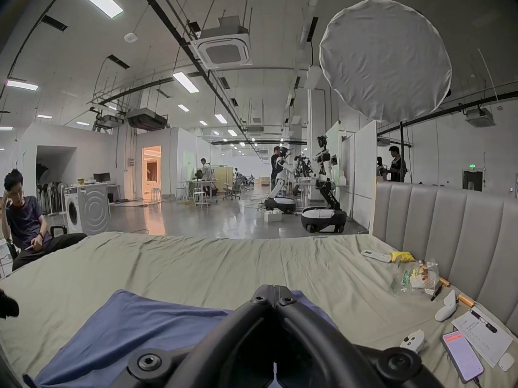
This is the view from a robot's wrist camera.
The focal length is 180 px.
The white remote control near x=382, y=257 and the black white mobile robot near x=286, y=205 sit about 3384 mm from each other.
